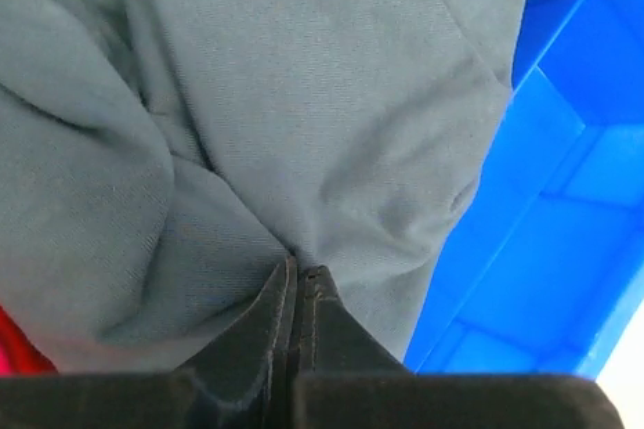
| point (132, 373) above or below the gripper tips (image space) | below |
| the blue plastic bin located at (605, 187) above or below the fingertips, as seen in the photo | above |
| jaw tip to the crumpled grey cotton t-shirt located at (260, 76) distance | 2 inches |
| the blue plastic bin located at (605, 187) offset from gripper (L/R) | 5 inches to the right |
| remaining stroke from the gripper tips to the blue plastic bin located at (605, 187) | 4 inches |
